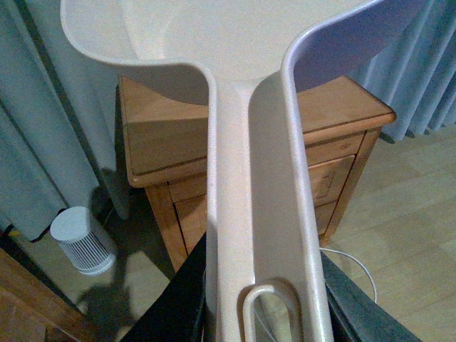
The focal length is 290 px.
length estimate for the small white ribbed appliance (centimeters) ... 21.3
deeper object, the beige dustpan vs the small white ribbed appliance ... small white ribbed appliance
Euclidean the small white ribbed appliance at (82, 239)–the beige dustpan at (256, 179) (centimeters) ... 76.7
